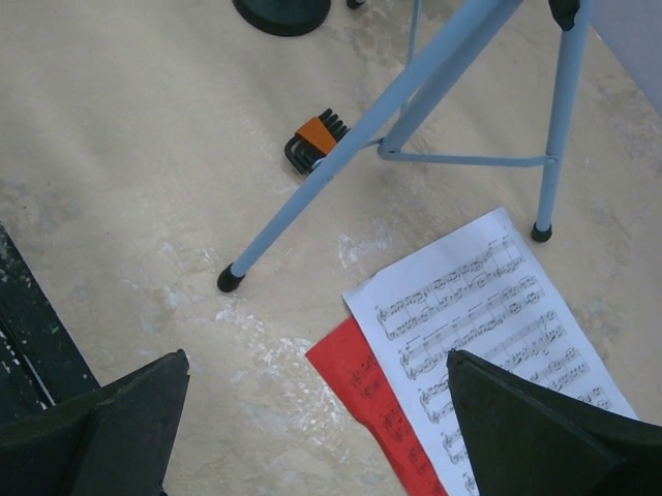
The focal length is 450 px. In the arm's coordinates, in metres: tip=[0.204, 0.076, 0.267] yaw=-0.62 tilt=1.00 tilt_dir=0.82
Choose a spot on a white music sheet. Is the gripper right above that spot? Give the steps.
White music sheet: pixel (467, 297)
Spot straight below the gripper: (259, 368)
Offset right in the picture ≈ 0.205 m
Offset up in the picture ≈ 0.069 m
Picture right, in the arm's axes = (cos(yaw), sin(yaw)) = (cos(-0.62), sin(-0.62)) = (0.814, -0.581)
Picture up, in the arm's axes = (-sin(yaw), cos(yaw)) = (0.581, 0.814)
Move = offset right × picture right + offset up × picture up = 0.205 × (0.814, -0.581) + 0.069 × (0.581, 0.814) = (0.207, -0.063) m
Target = tip + move = (0.204, 0.076) + (0.207, -0.063) = (0.411, 0.013) m
Length of the move = √(0.207² + (-0.063)²) = 0.216 m
Lined up (within 0.02 m)? 0.216 ≥ 0.02, so no
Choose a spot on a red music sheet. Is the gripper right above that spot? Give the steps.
Red music sheet: pixel (342, 357)
Spot straight below the gripper: (259, 368)
Offset right in the picture ≈ 0.075 m
Offset up in the picture ≈ 0.010 m
Picture right, in the arm's axes = (cos(yaw), sin(yaw)) = (cos(-0.62), sin(-0.62)) = (0.814, -0.581)
Picture up, in the arm's axes = (-sin(yaw), cos(yaw)) = (0.581, 0.814)
Move = offset right × picture right + offset up × picture up = 0.075 × (0.814, -0.581) + 0.010 × (0.581, 0.814) = (0.067, -0.035) m
Target = tip + move = (0.204, 0.076) + (0.067, -0.035) = (0.271, 0.041) m
Length of the move = √(0.067² + (-0.035)²) = 0.076 m
Lined up (within 0.02 m)? 0.076 ≥ 0.02, so no
